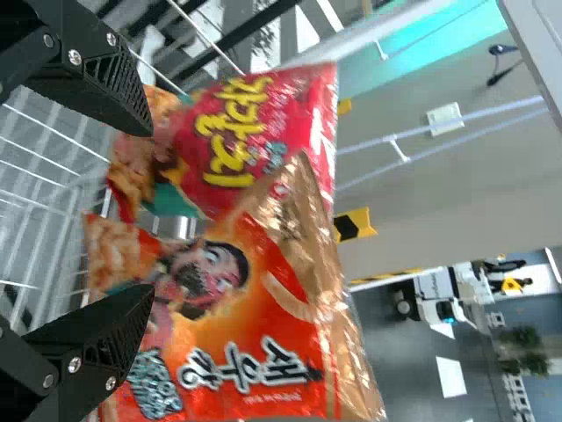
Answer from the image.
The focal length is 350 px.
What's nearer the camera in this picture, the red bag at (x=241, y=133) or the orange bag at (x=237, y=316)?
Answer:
The orange bag
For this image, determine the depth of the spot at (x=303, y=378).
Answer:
Approximately 0.21 meters
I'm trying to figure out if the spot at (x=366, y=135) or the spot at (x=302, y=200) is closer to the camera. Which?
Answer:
The spot at (x=302, y=200)
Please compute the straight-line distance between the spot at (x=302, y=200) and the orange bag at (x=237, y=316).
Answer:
Approximately 0.09 meters
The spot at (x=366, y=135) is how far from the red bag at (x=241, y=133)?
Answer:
Approximately 1.37 meters
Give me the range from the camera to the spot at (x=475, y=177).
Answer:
Approximately 1.22 meters
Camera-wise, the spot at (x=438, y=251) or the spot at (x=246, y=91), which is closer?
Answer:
The spot at (x=246, y=91)
